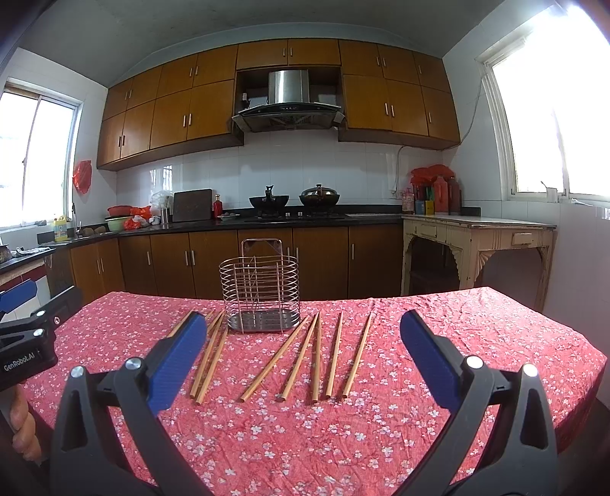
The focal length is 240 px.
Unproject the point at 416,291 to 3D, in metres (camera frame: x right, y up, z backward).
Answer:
(0.704, -0.267, -1.330)

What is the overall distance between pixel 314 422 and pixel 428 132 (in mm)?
2142

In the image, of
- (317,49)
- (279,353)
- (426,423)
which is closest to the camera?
(426,423)

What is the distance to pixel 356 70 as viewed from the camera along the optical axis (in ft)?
5.03

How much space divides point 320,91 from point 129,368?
96.33 inches

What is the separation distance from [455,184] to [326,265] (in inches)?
54.72

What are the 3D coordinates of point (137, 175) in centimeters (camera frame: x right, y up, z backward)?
(-185.0, 81.4, -201.9)

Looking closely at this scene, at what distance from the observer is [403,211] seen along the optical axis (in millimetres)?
2067

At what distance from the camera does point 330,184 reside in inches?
81.44

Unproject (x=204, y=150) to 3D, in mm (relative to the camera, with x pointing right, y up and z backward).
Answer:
(-967, 947, -1982)

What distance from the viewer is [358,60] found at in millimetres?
1516

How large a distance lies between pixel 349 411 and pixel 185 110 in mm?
2207

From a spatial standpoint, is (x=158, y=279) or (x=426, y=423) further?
(x=158, y=279)

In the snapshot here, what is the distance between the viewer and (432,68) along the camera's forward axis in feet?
4.95

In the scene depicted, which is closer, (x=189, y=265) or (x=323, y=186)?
(x=189, y=265)

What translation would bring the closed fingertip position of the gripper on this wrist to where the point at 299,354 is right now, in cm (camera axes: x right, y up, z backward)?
(-0.9, -13.4, -22.4)

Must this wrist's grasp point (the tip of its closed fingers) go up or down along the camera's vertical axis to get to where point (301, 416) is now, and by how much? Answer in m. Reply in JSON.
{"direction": "down", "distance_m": 0.157}

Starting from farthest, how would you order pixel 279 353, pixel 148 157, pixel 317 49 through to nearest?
pixel 148 157 → pixel 317 49 → pixel 279 353

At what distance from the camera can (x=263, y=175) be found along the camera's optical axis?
6.722ft

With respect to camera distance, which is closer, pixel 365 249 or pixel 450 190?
pixel 365 249

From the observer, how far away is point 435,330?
388 millimetres

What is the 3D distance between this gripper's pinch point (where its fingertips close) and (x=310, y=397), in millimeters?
197

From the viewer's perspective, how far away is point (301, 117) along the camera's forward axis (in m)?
1.67

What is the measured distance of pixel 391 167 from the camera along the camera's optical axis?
204.3cm

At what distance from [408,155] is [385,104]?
626mm

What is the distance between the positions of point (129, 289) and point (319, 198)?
1.82m

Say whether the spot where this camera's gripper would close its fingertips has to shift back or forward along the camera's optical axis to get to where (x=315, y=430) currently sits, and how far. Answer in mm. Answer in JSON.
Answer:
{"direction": "forward", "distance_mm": 69}
